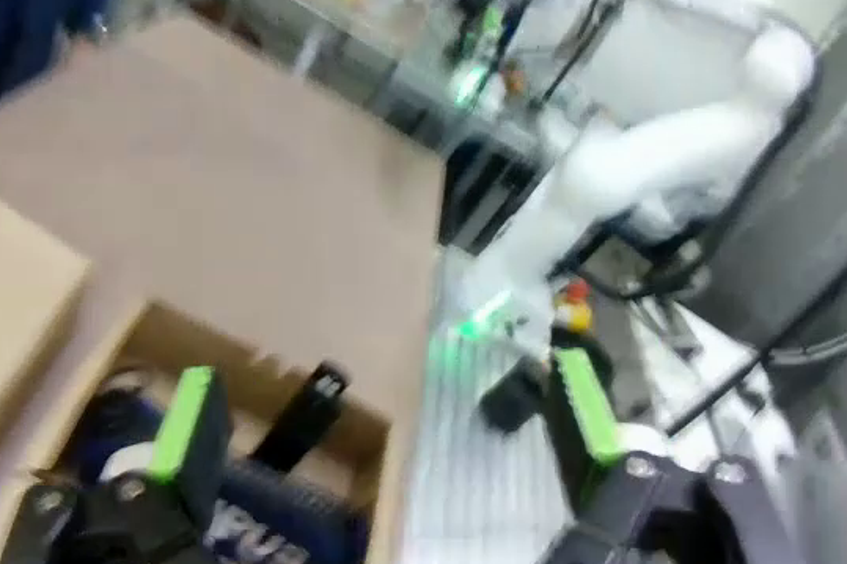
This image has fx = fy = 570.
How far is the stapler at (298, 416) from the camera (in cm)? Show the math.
Physical size ≈ 3.7 cm
Edge pixels: (284, 406), (325, 436)
Size in pixels = √((325 − 284)² + (436 − 406)²) = 51 px
Distance from the camera = focal length × physical size ÷ size in pixels = 570 × 3.7 ÷ 51 = 41.4 cm
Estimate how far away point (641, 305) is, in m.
1.13
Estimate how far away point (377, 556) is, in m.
0.34
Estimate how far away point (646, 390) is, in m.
0.94
